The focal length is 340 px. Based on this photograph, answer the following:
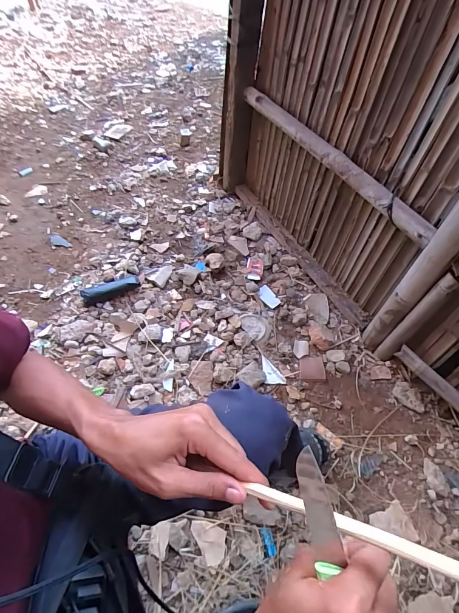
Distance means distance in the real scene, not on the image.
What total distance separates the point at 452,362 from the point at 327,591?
99.3 centimetres

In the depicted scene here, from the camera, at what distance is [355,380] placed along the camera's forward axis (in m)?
1.144

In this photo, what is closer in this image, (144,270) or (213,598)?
(213,598)

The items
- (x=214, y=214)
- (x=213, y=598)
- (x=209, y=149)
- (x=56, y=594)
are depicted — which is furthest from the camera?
(x=209, y=149)

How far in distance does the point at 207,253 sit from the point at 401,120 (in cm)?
81.4

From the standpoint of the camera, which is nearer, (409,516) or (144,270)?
(409,516)

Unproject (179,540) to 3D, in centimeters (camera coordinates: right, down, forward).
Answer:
(-12.3, 57.2, 82.5)

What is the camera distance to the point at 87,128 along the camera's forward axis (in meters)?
2.194

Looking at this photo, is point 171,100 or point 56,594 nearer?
point 56,594

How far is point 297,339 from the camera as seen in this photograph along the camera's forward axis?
1.219 metres

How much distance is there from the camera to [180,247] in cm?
148.0

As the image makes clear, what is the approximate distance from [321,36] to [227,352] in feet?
3.442

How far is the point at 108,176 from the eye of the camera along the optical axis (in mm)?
1811

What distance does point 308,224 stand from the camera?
4.707 feet

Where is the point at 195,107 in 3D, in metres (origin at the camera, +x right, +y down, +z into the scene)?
(-0.239, -1.411, 2.393)

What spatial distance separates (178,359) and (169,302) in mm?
255

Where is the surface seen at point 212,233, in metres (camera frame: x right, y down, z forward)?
(-0.075, -0.328, 1.524)

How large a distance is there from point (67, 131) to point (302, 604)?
257.2cm

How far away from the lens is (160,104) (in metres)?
2.466

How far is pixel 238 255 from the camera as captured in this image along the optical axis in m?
1.469

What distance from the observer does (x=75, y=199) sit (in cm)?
168.6

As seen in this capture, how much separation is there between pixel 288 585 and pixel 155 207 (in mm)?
1601

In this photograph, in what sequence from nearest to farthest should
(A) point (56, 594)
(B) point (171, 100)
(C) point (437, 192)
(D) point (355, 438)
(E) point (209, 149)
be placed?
1. (A) point (56, 594)
2. (C) point (437, 192)
3. (D) point (355, 438)
4. (E) point (209, 149)
5. (B) point (171, 100)
